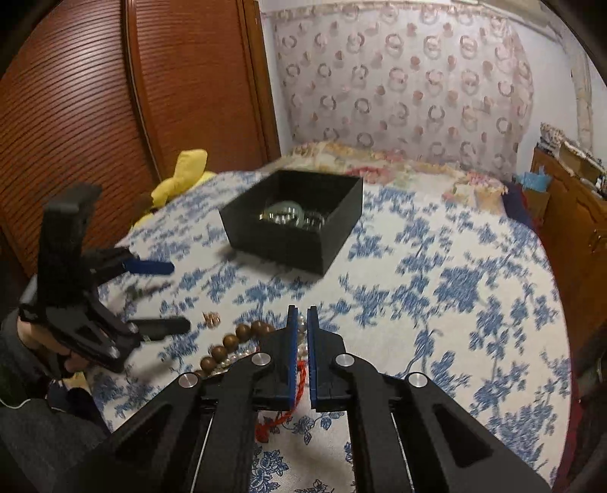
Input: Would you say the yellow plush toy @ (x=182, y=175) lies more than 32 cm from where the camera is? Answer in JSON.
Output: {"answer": true}
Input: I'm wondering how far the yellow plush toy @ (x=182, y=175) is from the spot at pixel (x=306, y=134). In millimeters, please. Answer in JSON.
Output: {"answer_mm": 1817}
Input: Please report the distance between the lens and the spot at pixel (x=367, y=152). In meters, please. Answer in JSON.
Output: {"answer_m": 1.33}
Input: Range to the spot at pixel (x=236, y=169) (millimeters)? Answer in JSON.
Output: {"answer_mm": 1211}
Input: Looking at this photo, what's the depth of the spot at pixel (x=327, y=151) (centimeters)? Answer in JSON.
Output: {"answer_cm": 132}
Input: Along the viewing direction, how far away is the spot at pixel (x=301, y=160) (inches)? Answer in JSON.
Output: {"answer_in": 49}
